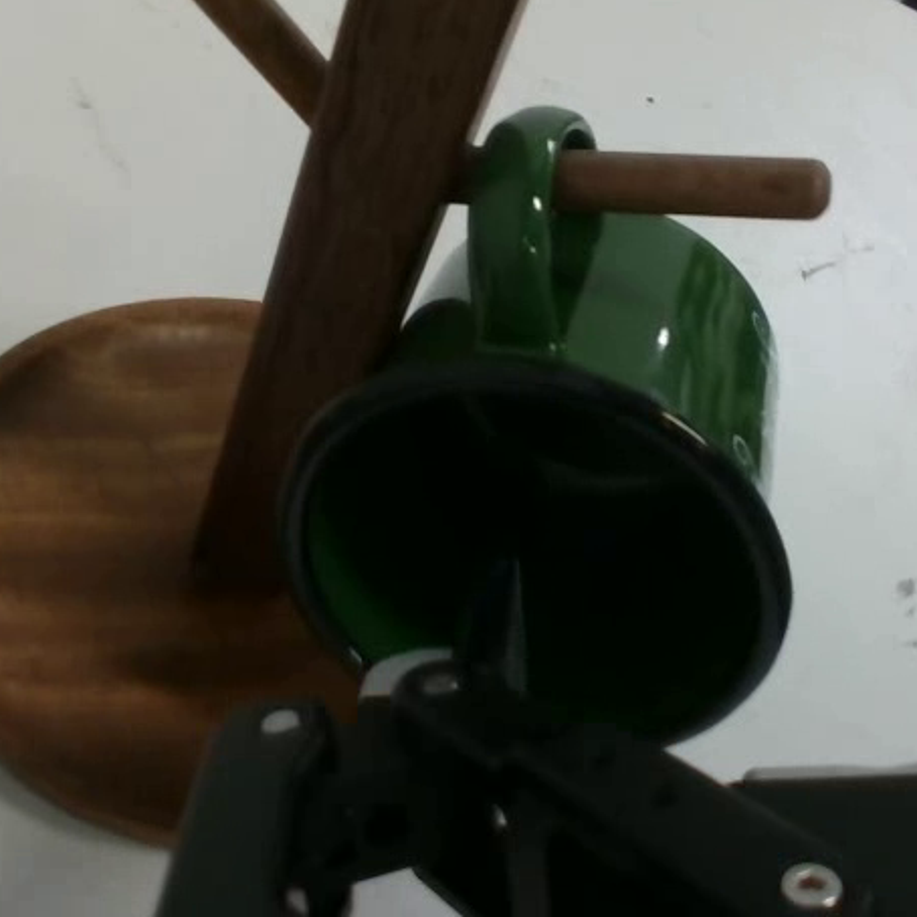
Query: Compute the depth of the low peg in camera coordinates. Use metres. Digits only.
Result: 0.195
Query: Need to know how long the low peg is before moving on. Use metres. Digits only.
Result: 0.044
